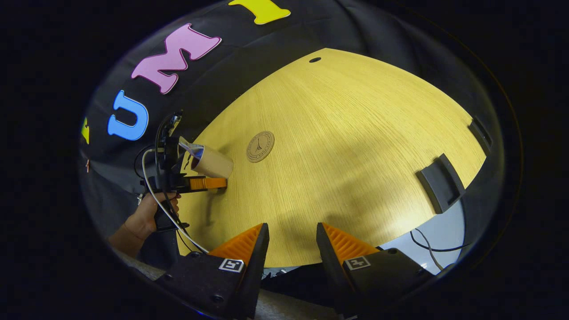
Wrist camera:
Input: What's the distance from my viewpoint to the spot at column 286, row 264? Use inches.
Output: Approximately 7.5 inches.
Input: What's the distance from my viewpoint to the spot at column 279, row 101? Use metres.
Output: Estimated at 0.407 metres.
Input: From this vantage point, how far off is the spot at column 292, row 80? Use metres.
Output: It's roughly 0.431 metres from the lens.
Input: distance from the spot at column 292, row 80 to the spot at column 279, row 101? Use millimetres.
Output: They're about 127 millimetres apart.
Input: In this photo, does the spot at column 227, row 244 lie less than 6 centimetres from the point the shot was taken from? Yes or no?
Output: no
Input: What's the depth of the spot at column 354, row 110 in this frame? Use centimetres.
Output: Depth: 24.7 centimetres.
